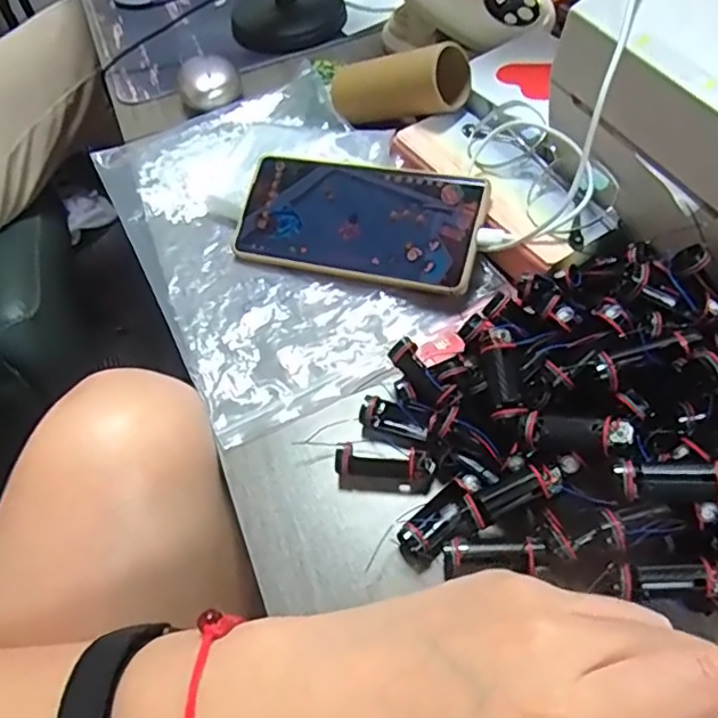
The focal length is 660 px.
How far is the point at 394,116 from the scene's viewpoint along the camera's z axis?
0.472 m

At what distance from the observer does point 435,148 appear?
0.453m

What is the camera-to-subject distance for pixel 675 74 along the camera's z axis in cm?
32.2

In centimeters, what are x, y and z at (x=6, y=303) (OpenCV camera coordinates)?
(-49.5, -7.8, 92.5)

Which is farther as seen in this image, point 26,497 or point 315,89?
point 315,89

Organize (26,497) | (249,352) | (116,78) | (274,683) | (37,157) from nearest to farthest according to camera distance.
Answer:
1. (274,683)
2. (26,497)
3. (249,352)
4. (116,78)
5. (37,157)

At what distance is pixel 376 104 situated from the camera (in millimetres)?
475

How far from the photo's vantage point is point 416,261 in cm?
40.5

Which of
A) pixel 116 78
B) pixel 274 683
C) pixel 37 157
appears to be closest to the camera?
pixel 274 683

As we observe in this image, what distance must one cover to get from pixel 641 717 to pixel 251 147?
0.425 metres

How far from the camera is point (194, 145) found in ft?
1.720

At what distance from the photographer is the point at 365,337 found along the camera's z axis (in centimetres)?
39.8

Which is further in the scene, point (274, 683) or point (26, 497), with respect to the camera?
point (26, 497)

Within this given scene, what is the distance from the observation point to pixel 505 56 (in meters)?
0.480

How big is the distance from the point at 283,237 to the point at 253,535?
19.7 centimetres

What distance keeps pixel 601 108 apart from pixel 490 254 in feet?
0.322

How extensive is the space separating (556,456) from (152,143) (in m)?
0.406

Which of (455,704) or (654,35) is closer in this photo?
(455,704)

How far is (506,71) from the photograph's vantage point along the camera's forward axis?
476 mm

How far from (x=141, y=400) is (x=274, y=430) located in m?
0.073

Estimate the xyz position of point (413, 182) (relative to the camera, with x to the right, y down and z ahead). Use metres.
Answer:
(0.034, -0.112, 0.419)

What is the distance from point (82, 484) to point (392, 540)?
14.8cm

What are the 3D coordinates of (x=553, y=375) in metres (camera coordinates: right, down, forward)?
(0.094, 0.008, 0.318)
